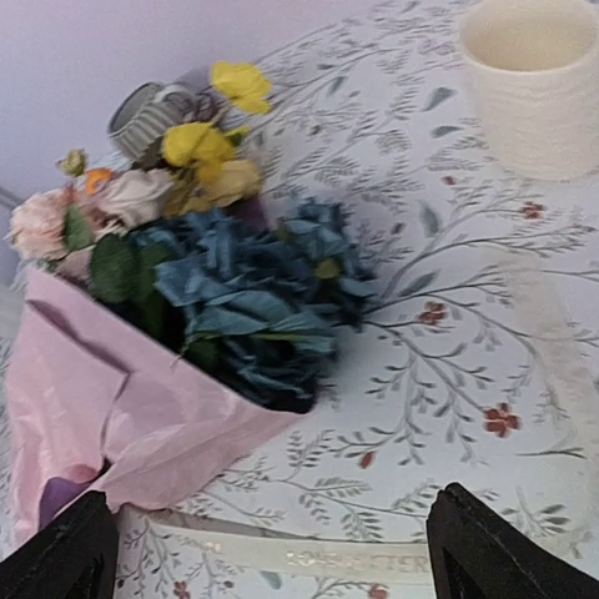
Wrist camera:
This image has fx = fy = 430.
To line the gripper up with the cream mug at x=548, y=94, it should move 14 cm right and 11 cm up.
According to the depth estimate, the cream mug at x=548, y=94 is 16 cm from the camera.
